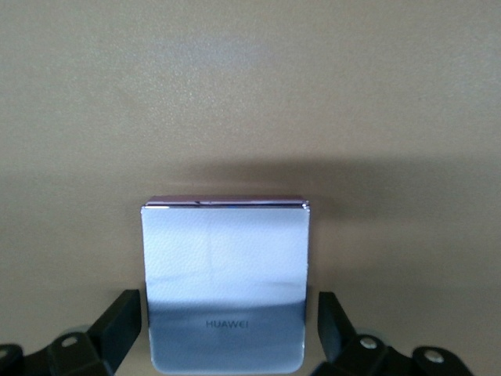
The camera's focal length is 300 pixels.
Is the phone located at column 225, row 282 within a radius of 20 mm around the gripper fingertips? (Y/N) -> N
